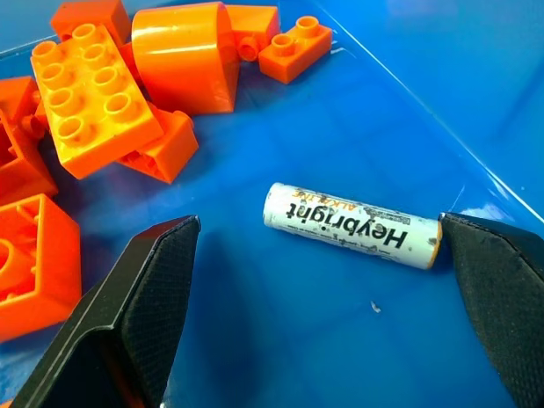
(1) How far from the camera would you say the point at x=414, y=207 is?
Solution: Its depth is about 107 millimetres.
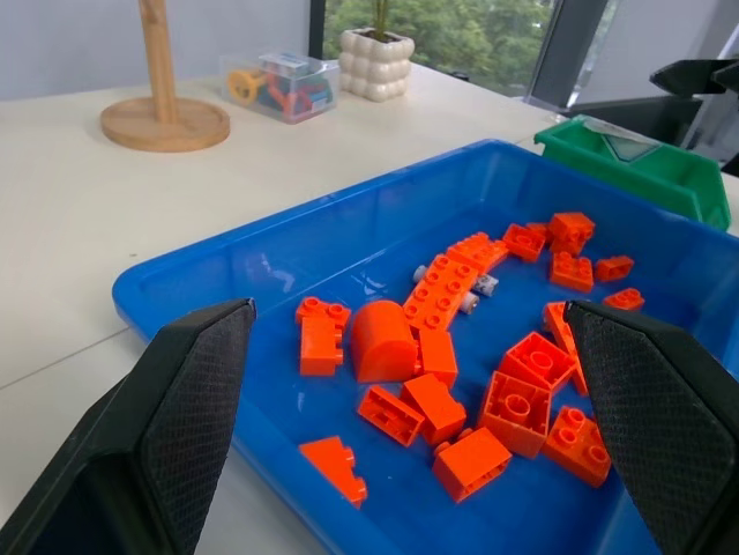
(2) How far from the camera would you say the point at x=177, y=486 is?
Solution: Its depth is about 64 millimetres.
